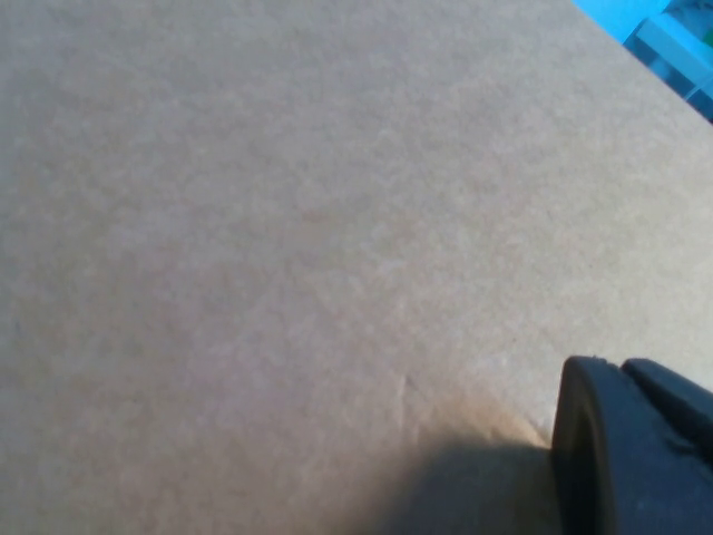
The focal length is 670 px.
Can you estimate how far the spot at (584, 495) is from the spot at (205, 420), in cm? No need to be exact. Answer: 6 cm
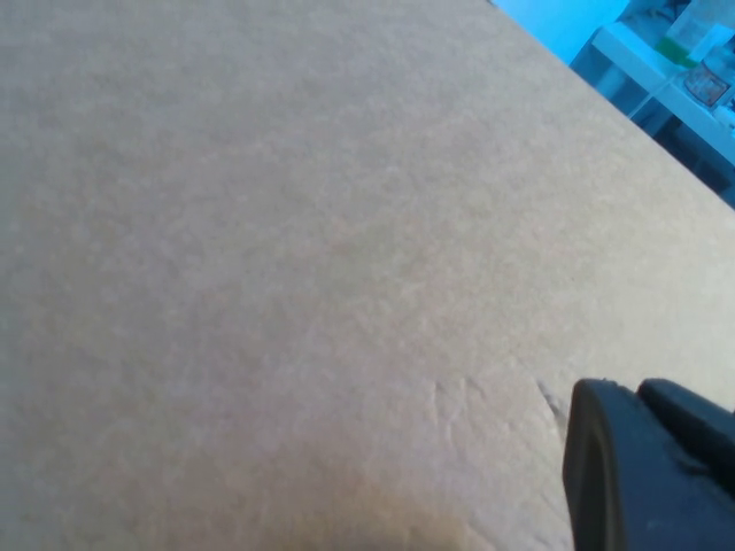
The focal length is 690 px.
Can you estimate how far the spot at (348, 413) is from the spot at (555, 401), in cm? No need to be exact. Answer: 5 cm
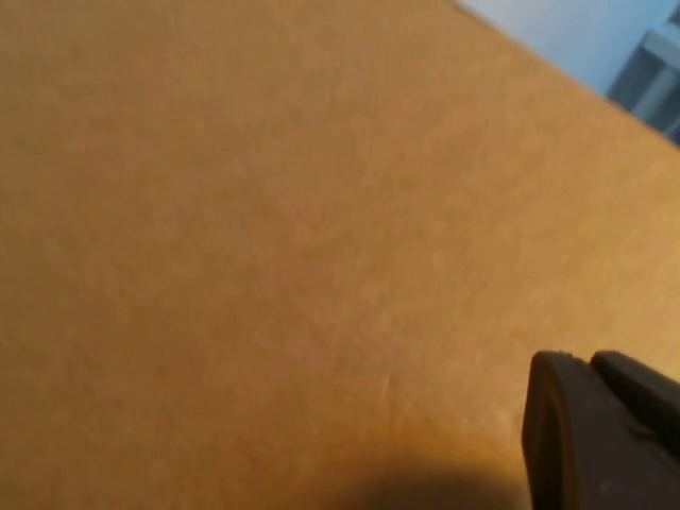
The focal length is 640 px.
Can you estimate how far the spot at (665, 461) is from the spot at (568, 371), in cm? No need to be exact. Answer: 3 cm
